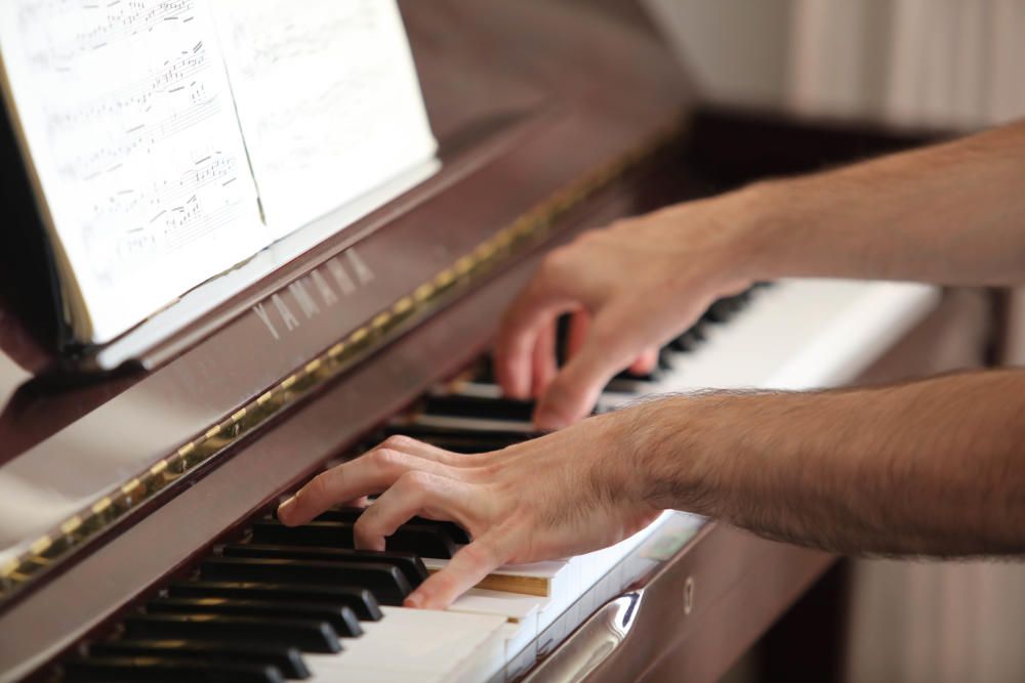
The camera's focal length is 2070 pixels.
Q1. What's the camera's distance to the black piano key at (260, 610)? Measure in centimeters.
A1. Its depth is about 84.0 cm.

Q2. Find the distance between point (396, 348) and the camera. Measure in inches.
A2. It's about 41.7 in away.

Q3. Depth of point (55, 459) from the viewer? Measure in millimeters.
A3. It's about 859 mm away.

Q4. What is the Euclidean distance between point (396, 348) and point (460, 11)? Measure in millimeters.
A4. That's roughly 258 mm.

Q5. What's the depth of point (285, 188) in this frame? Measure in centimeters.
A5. 98.3 cm from the camera.

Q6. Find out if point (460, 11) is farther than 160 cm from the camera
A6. No

